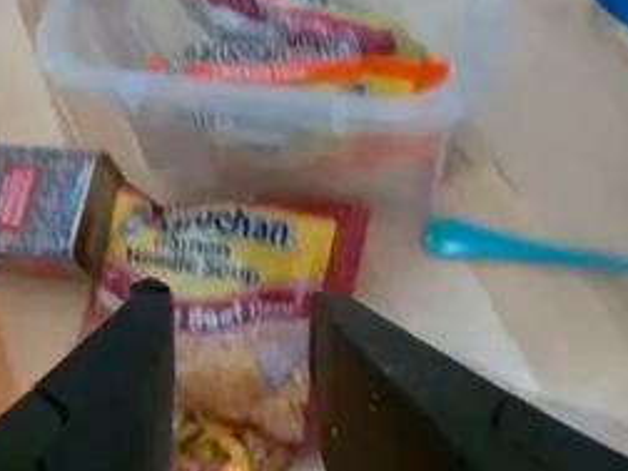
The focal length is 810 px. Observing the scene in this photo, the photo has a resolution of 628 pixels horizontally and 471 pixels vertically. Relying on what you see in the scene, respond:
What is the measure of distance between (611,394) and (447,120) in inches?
6.70

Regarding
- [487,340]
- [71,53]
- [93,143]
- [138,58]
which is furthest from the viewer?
[93,143]

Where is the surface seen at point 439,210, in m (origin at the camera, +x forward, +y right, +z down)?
(0.442, 0.063, -0.014)

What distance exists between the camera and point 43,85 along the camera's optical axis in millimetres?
507

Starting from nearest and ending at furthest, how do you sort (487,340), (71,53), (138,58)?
(71,53)
(138,58)
(487,340)

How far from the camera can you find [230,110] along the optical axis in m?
0.321

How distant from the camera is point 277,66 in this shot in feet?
1.196

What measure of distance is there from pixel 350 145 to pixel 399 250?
8.6cm

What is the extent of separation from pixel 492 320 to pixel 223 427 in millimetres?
142

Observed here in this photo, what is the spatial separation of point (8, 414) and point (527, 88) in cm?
43.0

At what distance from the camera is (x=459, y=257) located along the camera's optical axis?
0.431 meters

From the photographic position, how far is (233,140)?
0.384 meters

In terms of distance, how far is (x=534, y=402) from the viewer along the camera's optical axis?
40.3cm

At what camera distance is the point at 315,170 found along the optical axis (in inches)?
15.46

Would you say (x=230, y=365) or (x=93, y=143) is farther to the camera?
(x=93, y=143)

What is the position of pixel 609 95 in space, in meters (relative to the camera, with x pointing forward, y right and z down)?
(0.455, 0.152, -0.074)

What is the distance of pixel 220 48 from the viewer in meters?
0.379

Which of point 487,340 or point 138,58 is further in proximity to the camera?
point 487,340

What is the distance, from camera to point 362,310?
9.9 cm

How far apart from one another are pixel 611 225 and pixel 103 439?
0.398 meters

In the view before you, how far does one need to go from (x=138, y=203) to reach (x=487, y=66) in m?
0.192

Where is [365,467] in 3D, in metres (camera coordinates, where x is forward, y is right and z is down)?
(0.087, 0.005, 0.024)

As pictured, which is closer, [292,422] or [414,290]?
[292,422]
